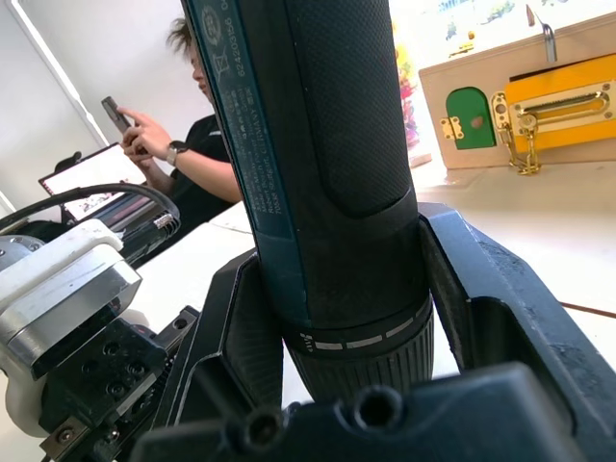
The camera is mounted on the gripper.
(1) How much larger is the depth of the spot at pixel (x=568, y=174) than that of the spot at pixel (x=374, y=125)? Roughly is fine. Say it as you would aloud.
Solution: twenty-seven centimetres
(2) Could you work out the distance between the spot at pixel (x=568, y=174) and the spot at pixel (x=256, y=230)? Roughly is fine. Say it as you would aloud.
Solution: thirty-six centimetres
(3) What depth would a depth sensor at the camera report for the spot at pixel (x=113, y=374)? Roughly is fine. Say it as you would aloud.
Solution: sixteen centimetres
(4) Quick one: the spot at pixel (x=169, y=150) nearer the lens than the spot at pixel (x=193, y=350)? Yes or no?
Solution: no
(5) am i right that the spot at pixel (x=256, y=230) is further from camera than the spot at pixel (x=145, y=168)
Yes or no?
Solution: no
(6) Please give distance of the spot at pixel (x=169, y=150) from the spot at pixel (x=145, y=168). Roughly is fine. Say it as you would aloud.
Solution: eleven centimetres
